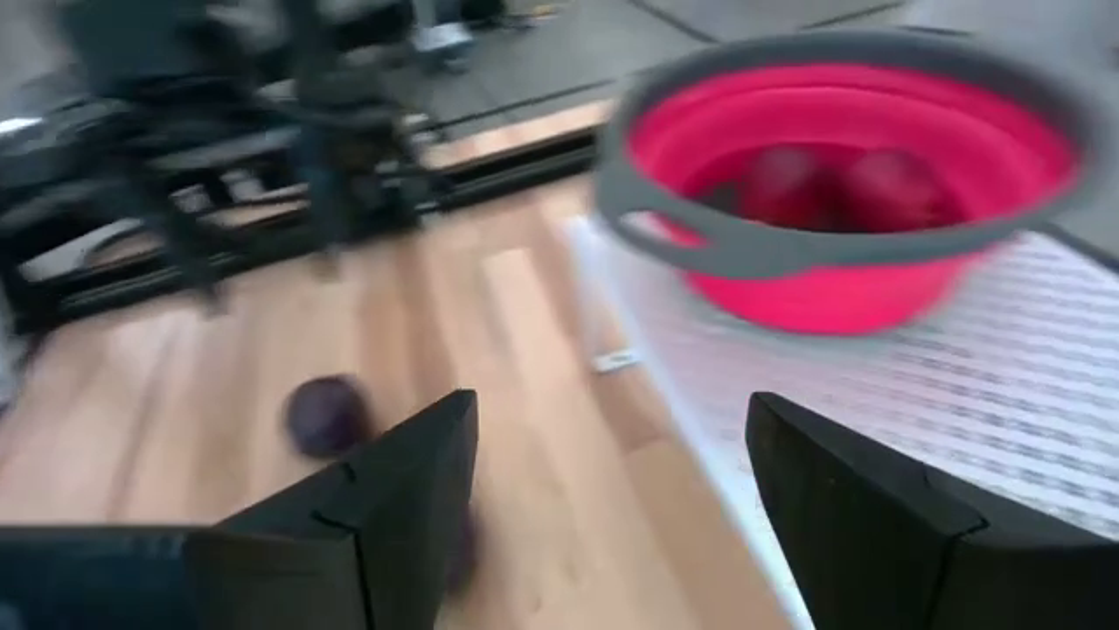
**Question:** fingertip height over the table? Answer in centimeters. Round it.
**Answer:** 25 centimetres

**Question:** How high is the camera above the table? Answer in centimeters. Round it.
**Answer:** 34 centimetres

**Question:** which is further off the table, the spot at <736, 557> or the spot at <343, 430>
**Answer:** the spot at <343, 430>

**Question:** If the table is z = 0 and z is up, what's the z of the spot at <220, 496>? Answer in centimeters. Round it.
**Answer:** 0 centimetres

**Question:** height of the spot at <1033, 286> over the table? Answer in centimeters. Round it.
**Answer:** 14 centimetres

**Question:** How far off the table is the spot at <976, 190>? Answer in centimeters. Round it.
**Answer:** 17 centimetres

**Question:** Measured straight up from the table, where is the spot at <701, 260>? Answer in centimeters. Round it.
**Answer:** 22 centimetres

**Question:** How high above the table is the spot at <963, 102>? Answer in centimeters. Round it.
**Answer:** 20 centimetres

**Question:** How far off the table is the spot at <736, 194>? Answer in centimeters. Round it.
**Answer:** 15 centimetres

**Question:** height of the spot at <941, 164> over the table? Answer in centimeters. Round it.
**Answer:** 17 centimetres

